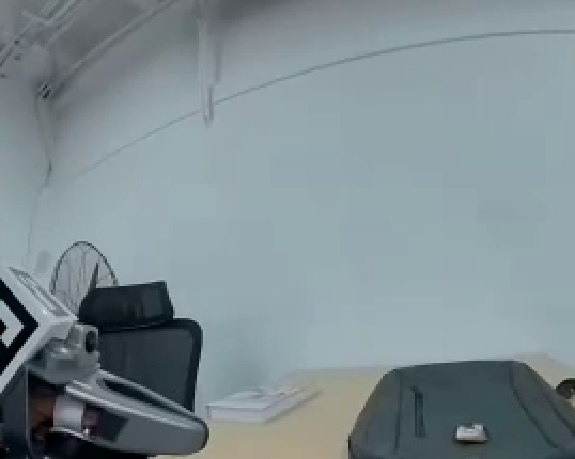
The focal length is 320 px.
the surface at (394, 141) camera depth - 1.2m
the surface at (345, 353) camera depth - 1.1m
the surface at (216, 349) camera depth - 1.4m
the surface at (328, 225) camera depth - 1.3m
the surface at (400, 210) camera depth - 1.2m
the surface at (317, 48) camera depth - 1.5m
